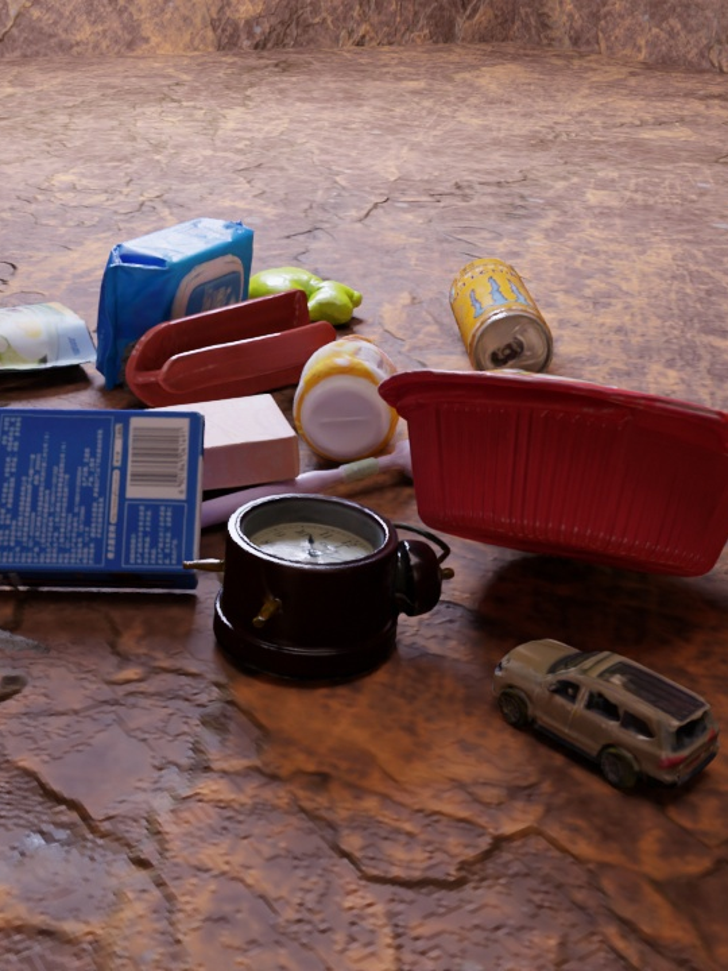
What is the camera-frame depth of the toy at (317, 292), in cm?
99.4
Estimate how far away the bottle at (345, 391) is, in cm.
75.3
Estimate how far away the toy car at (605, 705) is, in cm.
48.6
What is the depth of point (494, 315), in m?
0.868
